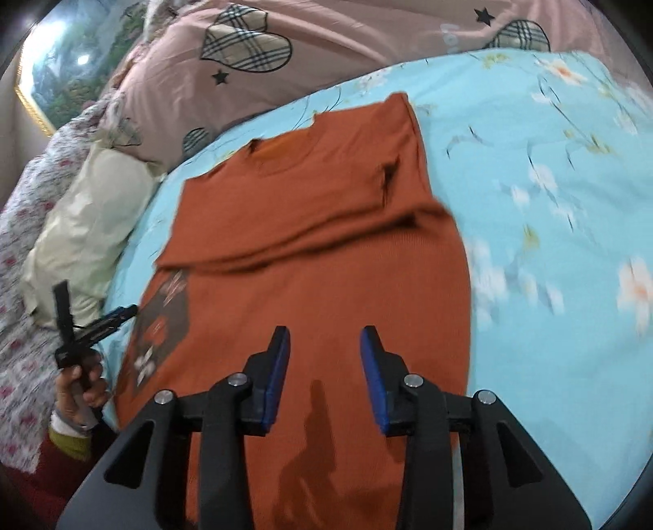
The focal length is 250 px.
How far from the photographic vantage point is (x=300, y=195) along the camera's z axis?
30.5 centimetres

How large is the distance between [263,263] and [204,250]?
0.09 metres

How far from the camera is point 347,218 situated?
0.752ft

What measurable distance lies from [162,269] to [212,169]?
23.8 centimetres

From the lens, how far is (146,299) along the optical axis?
1.143 ft

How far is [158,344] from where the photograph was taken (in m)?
0.28

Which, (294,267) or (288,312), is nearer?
(288,312)

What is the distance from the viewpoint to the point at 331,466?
123mm

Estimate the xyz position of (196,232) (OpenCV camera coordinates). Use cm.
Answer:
(-18.4, -5.5, 33.2)

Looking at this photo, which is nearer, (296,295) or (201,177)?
(296,295)

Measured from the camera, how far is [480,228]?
0.543 feet

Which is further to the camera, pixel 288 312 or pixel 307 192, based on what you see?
pixel 307 192

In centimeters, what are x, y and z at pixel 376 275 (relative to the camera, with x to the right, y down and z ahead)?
(4.0, 0.4, 18.7)

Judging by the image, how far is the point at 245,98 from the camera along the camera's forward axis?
0.45m

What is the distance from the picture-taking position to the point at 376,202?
0.21 metres

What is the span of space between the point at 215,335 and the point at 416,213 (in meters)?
0.23

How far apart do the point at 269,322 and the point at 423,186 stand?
181mm
